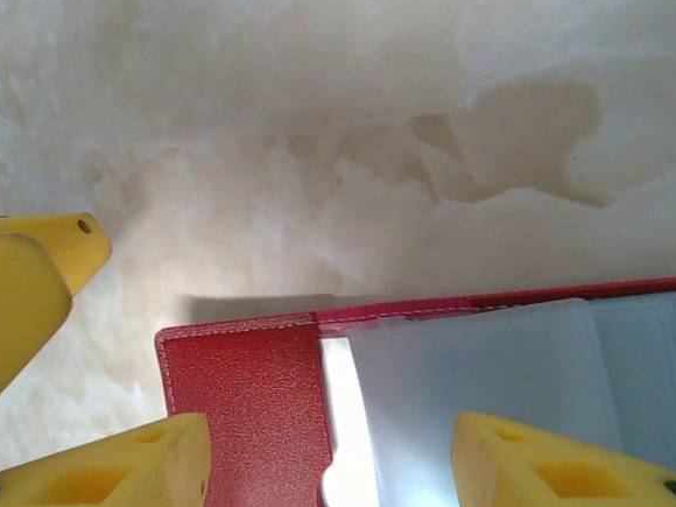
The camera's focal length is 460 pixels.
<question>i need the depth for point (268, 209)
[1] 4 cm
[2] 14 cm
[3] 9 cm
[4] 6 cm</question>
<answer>2</answer>
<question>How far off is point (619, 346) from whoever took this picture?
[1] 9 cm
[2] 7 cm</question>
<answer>1</answer>
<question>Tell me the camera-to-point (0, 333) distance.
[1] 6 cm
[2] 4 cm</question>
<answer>1</answer>
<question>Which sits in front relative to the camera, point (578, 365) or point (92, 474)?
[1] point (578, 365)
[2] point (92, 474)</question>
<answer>2</answer>
